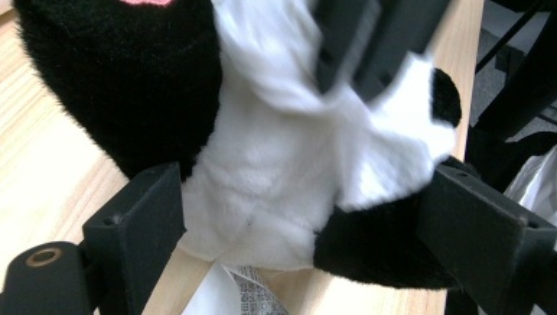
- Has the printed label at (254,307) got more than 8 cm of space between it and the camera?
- yes
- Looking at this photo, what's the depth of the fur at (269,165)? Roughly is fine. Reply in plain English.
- The camera sees the fur at (269,165) at a depth of 10 cm.
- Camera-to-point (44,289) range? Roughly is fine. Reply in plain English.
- Point (44,289) sits 5 cm from the camera.
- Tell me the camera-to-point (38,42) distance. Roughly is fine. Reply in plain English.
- Relative to the camera, point (38,42) sits at a depth of 7 cm.
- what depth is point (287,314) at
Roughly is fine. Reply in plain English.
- From the viewpoint of this photo, point (287,314) is 17 cm away.
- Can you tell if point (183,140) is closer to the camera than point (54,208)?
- yes
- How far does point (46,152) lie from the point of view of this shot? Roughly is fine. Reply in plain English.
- Looking through the camera, point (46,152) is about 19 cm away.
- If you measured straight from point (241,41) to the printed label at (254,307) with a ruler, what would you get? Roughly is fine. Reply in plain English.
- The segment joining point (241,41) and the printed label at (254,307) has a length of 14 cm.
